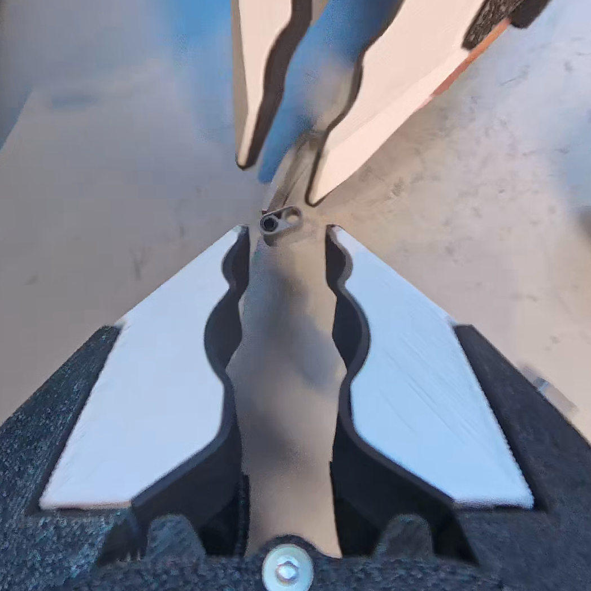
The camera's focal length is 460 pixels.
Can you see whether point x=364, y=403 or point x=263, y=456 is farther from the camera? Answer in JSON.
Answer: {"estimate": "point x=263, y=456"}
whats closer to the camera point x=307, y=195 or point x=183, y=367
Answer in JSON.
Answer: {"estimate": "point x=183, y=367"}
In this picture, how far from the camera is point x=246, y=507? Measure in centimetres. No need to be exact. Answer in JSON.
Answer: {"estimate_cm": 16}
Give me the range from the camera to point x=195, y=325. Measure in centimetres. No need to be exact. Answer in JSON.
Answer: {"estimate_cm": 9}
